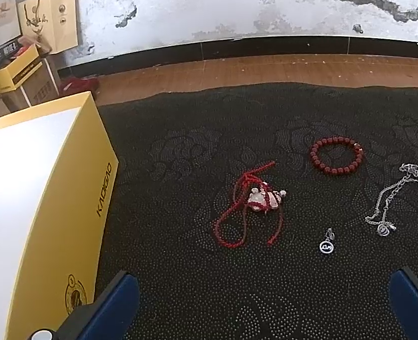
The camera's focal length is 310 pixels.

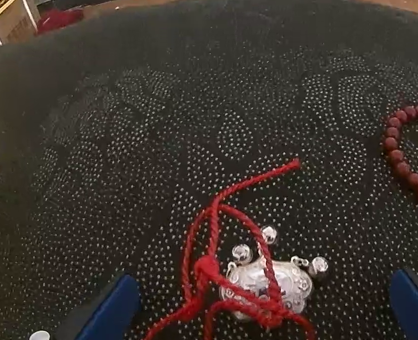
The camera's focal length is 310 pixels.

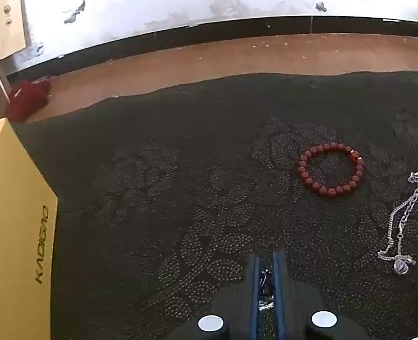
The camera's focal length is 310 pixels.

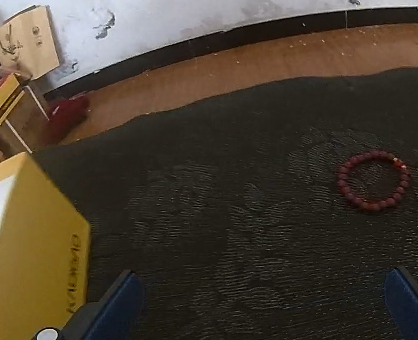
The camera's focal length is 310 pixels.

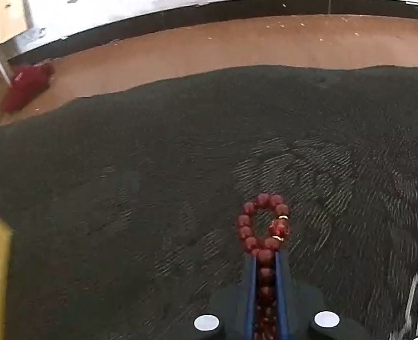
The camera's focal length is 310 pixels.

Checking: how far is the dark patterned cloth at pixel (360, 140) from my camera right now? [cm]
23.4

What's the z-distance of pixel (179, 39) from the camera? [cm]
129.1

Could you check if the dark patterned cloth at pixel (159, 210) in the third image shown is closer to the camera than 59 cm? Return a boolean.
true

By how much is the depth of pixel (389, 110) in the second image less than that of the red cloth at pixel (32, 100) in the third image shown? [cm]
110.4

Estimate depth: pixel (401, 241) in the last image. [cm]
17.5

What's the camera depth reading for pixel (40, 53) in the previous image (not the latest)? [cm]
126.6

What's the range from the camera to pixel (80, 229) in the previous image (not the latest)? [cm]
27.2

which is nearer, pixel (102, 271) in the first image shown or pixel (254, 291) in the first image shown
pixel (254, 291) in the first image shown

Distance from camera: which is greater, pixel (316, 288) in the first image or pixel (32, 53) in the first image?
pixel (32, 53) in the first image

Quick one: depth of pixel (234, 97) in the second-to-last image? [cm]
37.5

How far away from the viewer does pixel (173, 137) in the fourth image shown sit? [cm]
35.4

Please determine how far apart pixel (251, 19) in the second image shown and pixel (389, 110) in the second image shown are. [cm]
12.2

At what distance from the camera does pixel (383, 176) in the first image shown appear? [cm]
31.1

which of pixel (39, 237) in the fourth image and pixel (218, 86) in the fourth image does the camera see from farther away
pixel (218, 86) in the fourth image

